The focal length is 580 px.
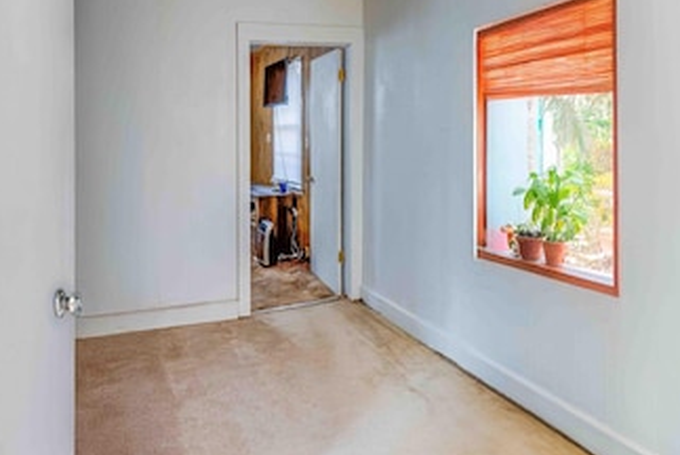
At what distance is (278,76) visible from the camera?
629cm

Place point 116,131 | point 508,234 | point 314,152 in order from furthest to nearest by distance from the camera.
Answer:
1. point 314,152
2. point 116,131
3. point 508,234

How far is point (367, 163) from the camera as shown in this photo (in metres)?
4.18

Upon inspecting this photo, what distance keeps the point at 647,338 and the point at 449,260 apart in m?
1.25

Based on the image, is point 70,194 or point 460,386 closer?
point 70,194

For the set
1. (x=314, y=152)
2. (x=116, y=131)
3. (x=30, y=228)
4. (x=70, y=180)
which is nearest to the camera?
(x=30, y=228)

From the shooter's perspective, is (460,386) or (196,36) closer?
(460,386)

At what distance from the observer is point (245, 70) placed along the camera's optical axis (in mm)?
3825

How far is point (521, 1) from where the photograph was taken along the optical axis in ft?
8.40

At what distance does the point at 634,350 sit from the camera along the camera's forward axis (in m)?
2.21

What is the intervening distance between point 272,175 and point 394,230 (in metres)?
3.31

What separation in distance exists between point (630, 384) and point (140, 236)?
2843 millimetres

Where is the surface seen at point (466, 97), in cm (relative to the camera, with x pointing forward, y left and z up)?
(302, -66, 69)

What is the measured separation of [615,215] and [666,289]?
32cm

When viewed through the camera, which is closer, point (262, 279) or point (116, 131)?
point (116, 131)

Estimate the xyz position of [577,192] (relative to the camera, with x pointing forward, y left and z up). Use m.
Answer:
(2.53, -1.02, 0.16)

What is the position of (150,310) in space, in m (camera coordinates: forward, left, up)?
(3.81, 1.24, -0.52)

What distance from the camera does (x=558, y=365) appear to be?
2.56m

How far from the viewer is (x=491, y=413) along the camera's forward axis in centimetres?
272

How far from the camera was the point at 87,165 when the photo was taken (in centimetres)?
355

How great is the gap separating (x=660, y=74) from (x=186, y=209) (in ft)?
9.35

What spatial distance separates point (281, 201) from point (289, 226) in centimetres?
29

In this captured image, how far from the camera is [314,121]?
4.87m
